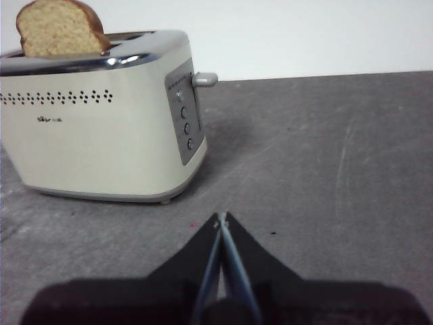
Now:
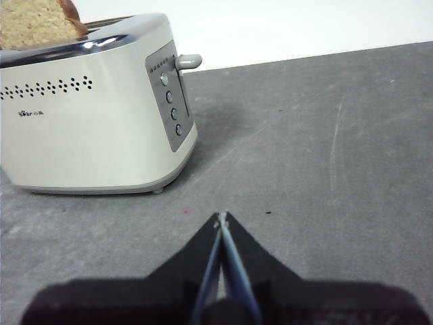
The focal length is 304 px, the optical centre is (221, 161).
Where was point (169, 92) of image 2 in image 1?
[184, 108]
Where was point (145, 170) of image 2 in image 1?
[155, 182]
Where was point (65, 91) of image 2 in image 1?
[85, 101]
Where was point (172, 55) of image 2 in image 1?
[190, 73]
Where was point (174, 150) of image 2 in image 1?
[184, 164]
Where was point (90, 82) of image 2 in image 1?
[110, 95]
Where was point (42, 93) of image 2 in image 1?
[62, 102]
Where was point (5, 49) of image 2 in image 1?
[29, 55]
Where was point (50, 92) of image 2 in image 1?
[70, 102]
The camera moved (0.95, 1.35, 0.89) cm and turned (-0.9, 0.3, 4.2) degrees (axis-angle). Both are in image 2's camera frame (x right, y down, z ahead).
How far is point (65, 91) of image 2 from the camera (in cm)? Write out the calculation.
Same point in image 1: (85, 101)
Lens distortion: small
Corrected for the turn = (85, 101) rotated by (0.9, -0.3, -4.2) degrees = (78, 106)
Shift in y = 106 − 91 = 15 px
Pixels from centre = 106 − 161 = -55 px
Depth = (focal length × move down − pixels from centre × move ahead) ÷ shift = (304 × 1.35 − (-55) × 0.89) ÷ 15 = (410.4 − (-48.95)) ÷ 15 = 459.35 ÷ 15 = 30.6 cm
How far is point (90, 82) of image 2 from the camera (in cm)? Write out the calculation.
Same point in image 1: (110, 95)
Lens distortion: small
Corrected for the turn = (110, 95) rotated by (0.9, -0.3, -4.2) degrees = (103, 98)
Shift in y = 98 − 82 = 16 px
Pixels from centre = 98 − 161 = -63 px
Depth = (focal length × move down − pixels from centre × move ahead) ÷ shift = (304 × 1.35 − (-63) × 0.89) ÷ 16 = (410.4 − (-56.07)) ÷ 16 = 466.47 ÷ 16 = 29.2 cm
